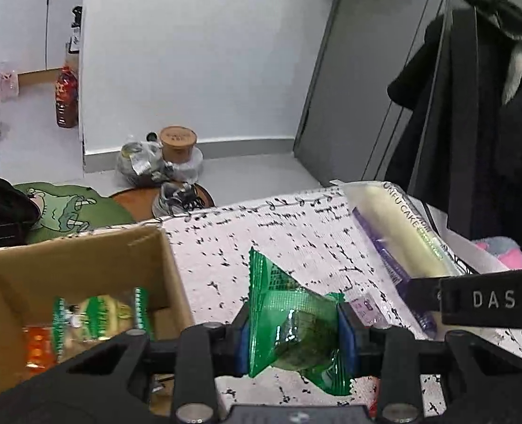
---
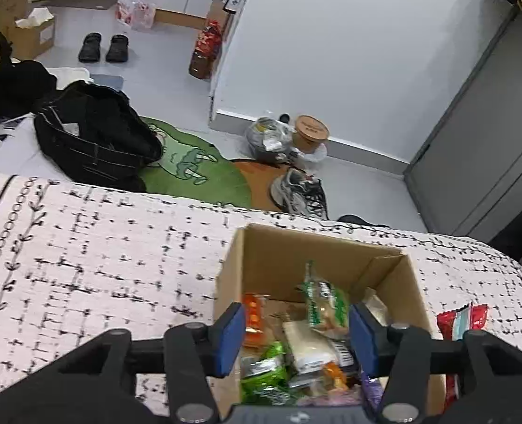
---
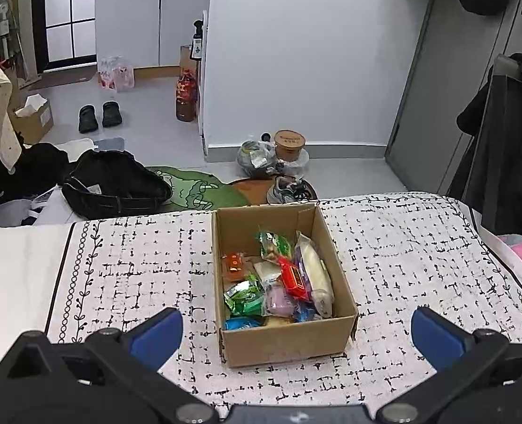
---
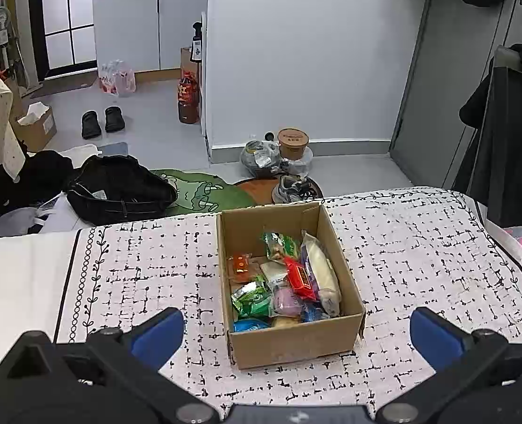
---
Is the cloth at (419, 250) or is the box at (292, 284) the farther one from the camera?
cloth
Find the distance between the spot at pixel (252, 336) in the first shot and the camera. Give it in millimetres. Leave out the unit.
116
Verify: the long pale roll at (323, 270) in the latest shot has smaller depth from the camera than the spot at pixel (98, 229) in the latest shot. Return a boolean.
True
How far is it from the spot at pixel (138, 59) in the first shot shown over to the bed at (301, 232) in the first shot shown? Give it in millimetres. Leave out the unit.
1029
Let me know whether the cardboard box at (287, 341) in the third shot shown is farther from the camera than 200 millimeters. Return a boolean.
True
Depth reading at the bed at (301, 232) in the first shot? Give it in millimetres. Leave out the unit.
408
